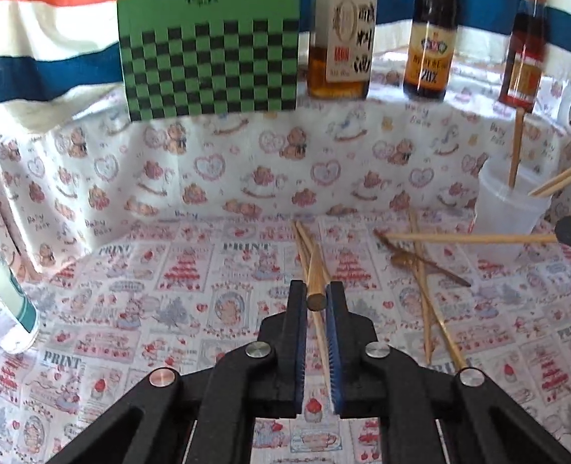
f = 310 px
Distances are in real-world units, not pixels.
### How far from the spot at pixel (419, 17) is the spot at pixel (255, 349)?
15.6 inches

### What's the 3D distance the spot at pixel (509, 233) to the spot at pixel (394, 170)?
6.4 inches

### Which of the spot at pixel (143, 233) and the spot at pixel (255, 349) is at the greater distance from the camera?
The spot at pixel (143, 233)

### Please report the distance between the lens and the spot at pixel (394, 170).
14.3 inches

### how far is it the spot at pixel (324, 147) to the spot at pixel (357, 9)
6.3 inches

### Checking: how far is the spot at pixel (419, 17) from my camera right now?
11.2 inches

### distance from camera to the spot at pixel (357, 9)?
9.9 inches

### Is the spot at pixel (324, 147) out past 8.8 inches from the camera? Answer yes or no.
Yes

